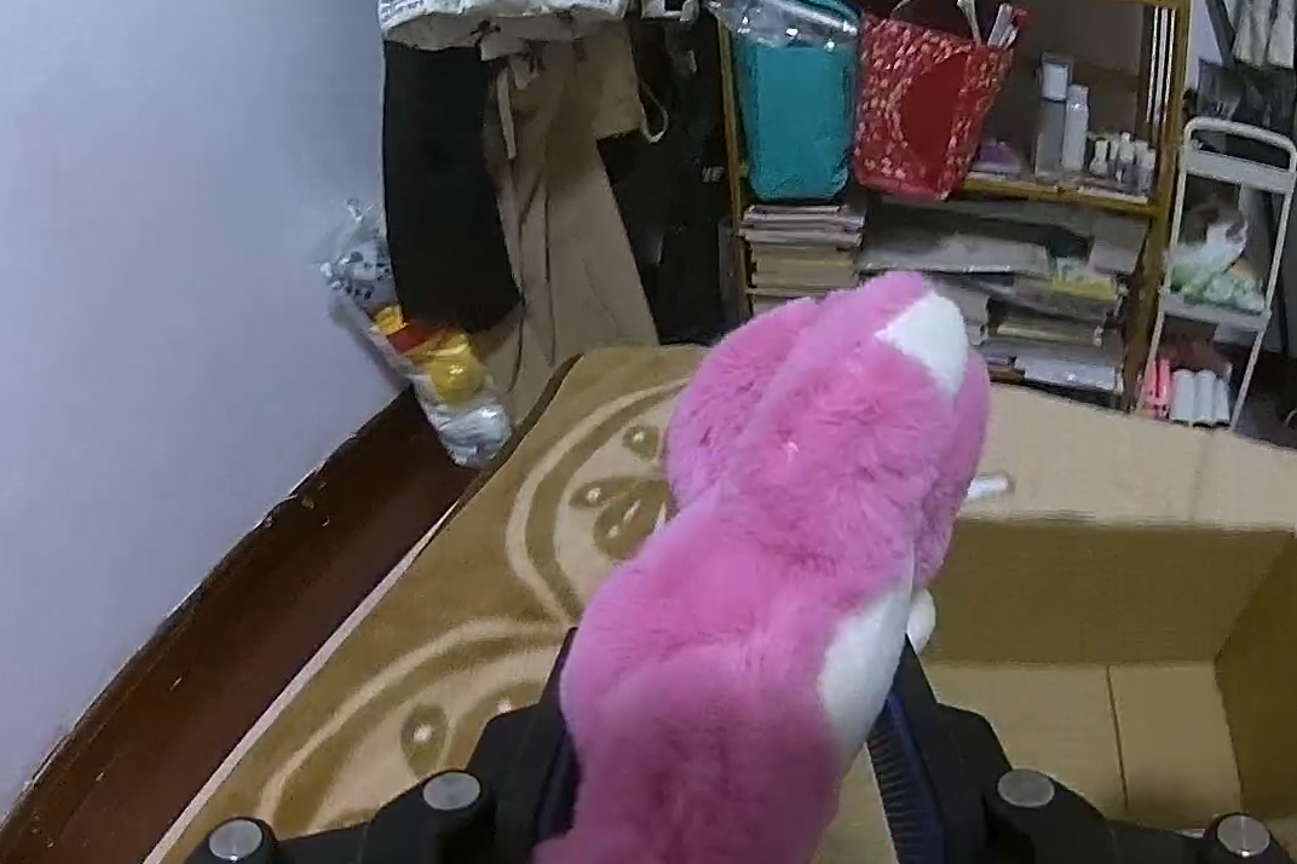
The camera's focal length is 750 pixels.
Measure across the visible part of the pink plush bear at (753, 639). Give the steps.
Real size ~ 3.7 cm
Edges: (613, 576), (884, 699)
Size in pixels = sqrt((884 - 613)**2 + (699 - 576)**2) = 298 px
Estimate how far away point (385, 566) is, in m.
1.142
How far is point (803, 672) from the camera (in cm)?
8.0
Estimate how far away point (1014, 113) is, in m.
1.039
